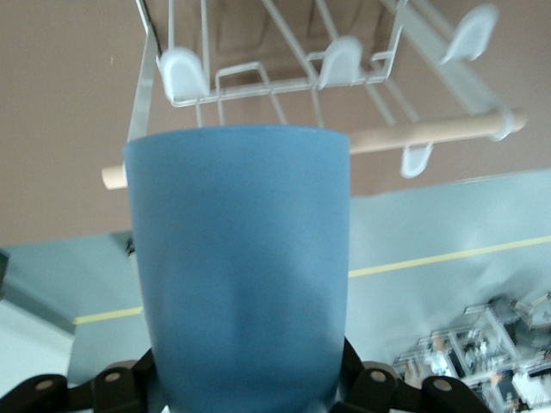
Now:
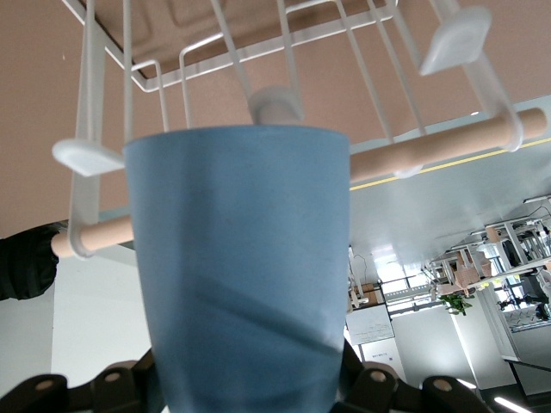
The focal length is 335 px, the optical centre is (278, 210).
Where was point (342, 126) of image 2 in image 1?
hidden
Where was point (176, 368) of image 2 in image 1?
on the gripper
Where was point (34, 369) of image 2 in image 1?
out of view
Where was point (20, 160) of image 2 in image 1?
[18, 159]
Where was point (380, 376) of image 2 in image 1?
on the gripper
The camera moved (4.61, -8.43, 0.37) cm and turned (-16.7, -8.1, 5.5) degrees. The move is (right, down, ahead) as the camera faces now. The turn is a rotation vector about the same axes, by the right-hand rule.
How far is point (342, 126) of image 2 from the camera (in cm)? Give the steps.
Match in image 1: hidden, so can't triangulate
Estimated depth ≈ 43.0 cm
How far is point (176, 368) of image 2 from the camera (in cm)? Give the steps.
Match in image 1: it moves with the camera, so can't triangulate
Estimated depth ≈ 9.5 cm
